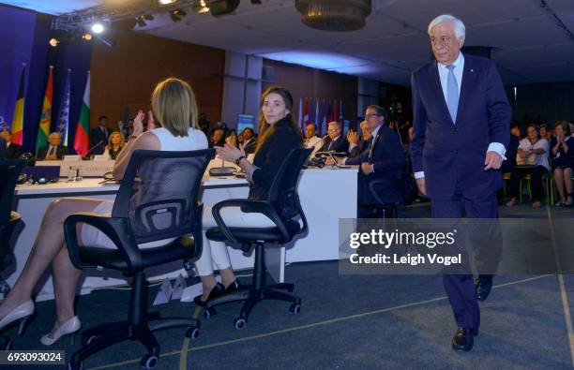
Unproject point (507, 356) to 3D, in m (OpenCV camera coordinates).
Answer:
(0.97, 0.76, 2.05)

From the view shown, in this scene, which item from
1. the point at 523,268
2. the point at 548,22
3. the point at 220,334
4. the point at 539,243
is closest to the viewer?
the point at 220,334

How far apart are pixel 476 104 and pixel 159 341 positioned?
1869 millimetres

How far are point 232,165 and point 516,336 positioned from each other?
255cm

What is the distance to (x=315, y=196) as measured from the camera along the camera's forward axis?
12.7 ft

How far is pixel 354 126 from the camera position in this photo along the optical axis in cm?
1424

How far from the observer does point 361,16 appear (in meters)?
6.08

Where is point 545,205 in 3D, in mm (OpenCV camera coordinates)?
(4417, 353, 7961)

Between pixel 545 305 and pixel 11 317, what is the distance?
2858 mm

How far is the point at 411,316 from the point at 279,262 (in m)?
1.06

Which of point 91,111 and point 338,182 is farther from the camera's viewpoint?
point 91,111

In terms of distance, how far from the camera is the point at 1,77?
7.96 metres

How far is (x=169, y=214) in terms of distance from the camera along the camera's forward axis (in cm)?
203

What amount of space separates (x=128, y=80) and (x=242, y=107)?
2.83 m

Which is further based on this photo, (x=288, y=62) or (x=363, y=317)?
(x=288, y=62)

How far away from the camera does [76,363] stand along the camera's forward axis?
1.90 metres

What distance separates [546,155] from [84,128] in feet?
27.8

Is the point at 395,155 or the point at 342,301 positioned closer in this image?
the point at 342,301

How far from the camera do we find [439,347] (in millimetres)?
2158

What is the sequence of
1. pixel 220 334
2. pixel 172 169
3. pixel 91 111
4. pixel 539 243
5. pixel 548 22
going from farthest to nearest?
pixel 91 111 → pixel 548 22 → pixel 539 243 → pixel 220 334 → pixel 172 169

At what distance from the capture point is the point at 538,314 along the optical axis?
8.54 feet

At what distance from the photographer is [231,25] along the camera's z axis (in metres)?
8.66

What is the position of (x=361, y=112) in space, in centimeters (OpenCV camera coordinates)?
(234, -226, 1459)
